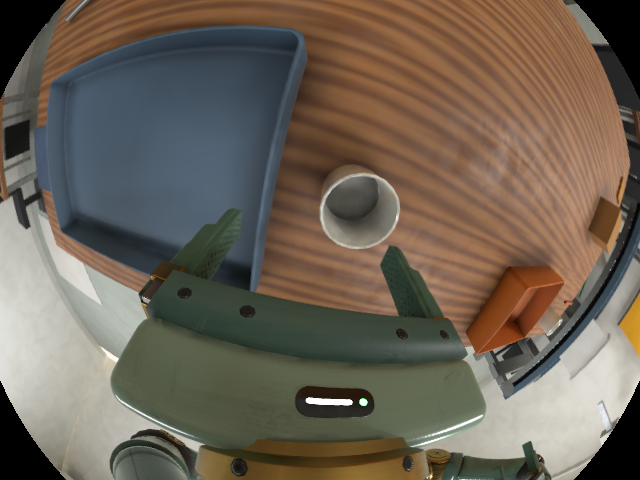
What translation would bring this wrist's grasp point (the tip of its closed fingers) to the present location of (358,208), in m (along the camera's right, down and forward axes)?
(0.047, -0.036, 0.084)

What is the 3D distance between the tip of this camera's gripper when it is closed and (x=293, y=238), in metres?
0.111

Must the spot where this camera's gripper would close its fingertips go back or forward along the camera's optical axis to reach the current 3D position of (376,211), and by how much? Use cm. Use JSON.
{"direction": "forward", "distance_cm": 7.4}

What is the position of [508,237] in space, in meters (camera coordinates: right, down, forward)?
(0.324, -0.004, 0.260)

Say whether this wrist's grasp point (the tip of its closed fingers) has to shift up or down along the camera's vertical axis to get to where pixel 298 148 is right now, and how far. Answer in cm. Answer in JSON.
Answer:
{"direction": "up", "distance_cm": 9.6}

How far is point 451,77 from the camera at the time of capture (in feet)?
0.512

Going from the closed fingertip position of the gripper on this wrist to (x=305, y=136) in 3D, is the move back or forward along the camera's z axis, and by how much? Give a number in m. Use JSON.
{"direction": "forward", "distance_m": 0.047}

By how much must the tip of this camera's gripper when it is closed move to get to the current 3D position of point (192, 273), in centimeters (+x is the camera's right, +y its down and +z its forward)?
(-5.1, 1.5, -7.5)

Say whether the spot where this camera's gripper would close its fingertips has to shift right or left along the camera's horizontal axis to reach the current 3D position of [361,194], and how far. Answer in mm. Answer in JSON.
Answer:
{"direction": "right", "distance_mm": 50}

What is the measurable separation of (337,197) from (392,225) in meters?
0.074

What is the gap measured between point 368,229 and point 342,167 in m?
0.070

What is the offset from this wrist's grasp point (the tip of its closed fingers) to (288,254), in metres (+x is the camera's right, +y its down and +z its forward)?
(-0.038, 0.019, 0.119)

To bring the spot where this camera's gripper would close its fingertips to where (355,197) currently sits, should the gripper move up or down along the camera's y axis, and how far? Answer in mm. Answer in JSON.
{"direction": "up", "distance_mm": 47}

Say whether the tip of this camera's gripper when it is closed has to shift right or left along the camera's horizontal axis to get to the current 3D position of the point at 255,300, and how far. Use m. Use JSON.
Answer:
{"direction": "left", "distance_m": 0.016}

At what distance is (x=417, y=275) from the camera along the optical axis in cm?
12.4

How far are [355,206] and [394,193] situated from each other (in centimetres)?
7.1

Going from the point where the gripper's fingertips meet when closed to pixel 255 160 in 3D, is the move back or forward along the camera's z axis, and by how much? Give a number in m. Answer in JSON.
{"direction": "forward", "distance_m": 0.053}

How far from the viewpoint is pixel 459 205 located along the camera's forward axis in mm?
236

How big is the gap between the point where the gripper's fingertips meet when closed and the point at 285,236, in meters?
0.113

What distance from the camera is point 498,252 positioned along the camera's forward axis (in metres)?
0.275
